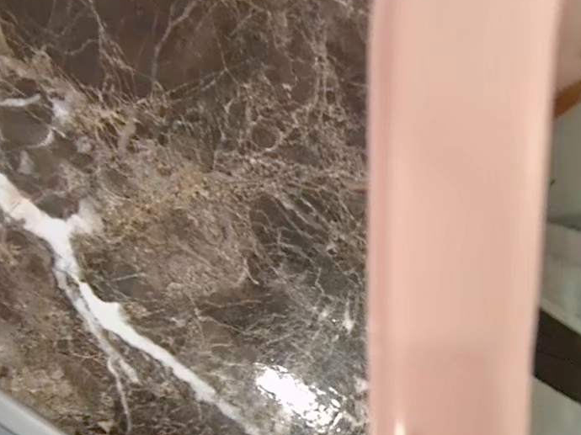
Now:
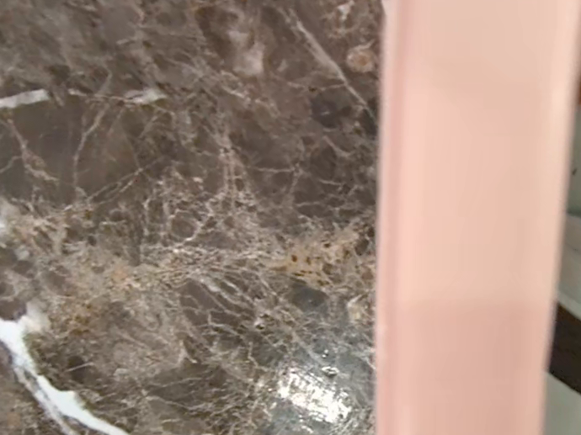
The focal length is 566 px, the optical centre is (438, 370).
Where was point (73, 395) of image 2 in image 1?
[117, 308]
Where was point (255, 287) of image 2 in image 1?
[332, 208]
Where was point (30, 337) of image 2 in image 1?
[78, 239]
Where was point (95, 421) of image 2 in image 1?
[138, 339]
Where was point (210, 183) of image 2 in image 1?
[299, 92]
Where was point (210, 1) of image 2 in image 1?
out of view
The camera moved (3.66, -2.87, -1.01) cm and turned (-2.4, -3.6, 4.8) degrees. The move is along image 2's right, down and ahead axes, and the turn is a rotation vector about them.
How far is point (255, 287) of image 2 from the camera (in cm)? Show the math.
Match in image 1: (332, 208)
Lens distortion: small, but non-square pixels can throw off triangulation
Estimated depth ≈ 20.1 cm
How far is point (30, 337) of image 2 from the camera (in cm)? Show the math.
Match in image 1: (78, 239)
Lens distortion: small, but non-square pixels can throw off triangulation
Estimated depth ≈ 20.9 cm
